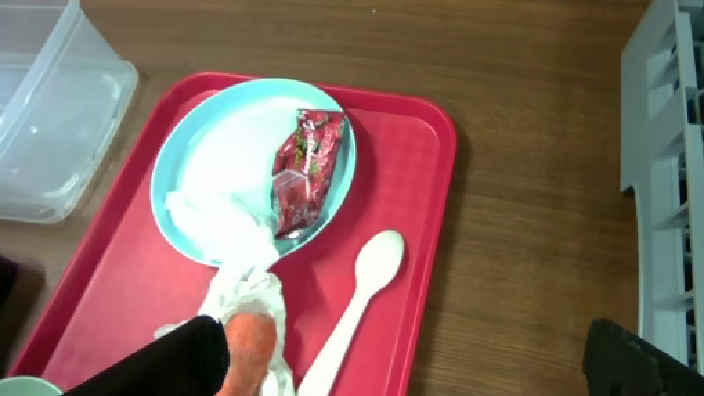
[request] Project the fingertip-to-red wrapper at (303, 168) vector onto the approach axis: how long is it? Use a full sentence.
[reply] Looking down the gripper's axis, the fingertips are behind the red wrapper at (303, 168) by 28 cm.
[request] Project the fingertip-to-red tray at (132, 288) vector onto the approach axis: how long is it? Use a full sentence.
[reply] Looking down the gripper's axis, the fingertips are behind the red tray at (132, 288) by 23 cm.
[request] Project the fingertip-to-light blue plate at (245, 115) vector onto the approach axis: how long is it? Use a full sentence.
[reply] Looking down the gripper's axis, the fingertips are behind the light blue plate at (245, 115) by 34 cm.
